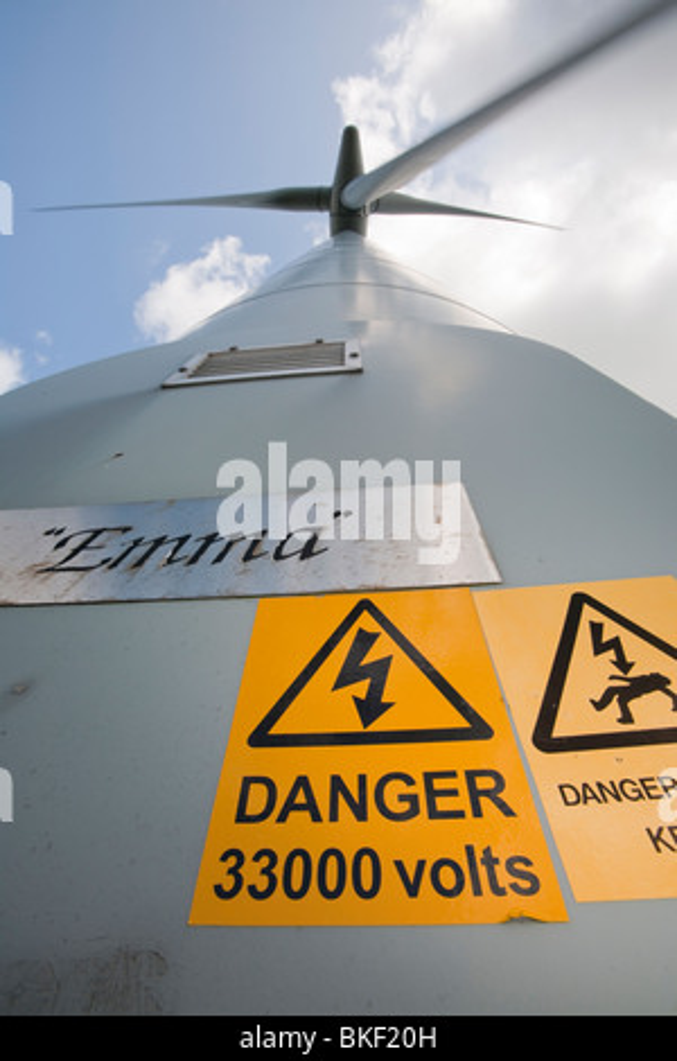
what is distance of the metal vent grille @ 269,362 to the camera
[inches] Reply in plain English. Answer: Relative to the camera, the metal vent grille @ 269,362 sits at a depth of 52.1 in.
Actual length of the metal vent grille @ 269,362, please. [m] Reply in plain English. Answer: The true length of the metal vent grille @ 269,362, not its pixel size, is 0.480 m.
